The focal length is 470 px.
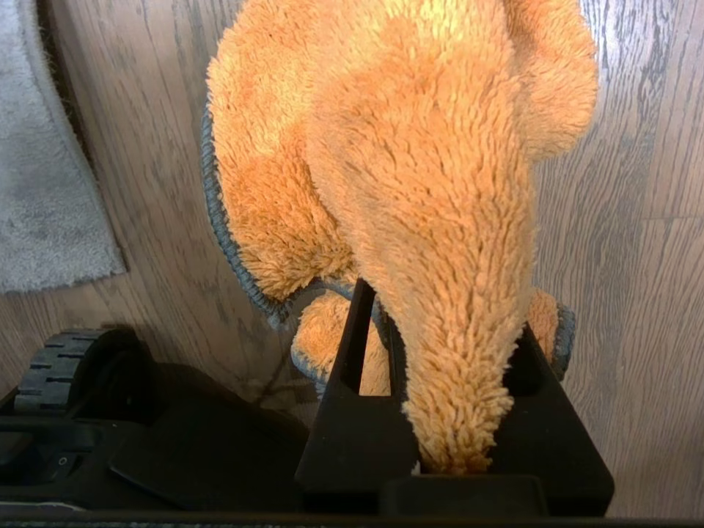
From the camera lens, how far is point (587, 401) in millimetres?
510

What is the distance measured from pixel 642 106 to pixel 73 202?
21.59 inches

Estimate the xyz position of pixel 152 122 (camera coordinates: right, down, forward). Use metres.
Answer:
(-0.185, -0.132, 0.455)

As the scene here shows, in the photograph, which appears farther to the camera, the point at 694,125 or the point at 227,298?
the point at 227,298

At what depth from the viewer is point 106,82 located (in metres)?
0.445

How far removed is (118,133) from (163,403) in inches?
12.33

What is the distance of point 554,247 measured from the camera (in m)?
0.446

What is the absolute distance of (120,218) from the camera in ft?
1.639

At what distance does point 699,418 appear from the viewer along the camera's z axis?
0.507 meters

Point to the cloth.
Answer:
[402,161]

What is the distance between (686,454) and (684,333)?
0.179 m

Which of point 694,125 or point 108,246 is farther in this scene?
point 108,246

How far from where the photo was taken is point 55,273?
53.6cm

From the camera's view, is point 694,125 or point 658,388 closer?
point 694,125

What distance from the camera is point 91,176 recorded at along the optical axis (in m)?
0.485

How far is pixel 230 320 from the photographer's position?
1.752ft

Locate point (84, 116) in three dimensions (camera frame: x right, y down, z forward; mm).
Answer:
(-250, -139, 461)

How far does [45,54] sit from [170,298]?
0.254 metres
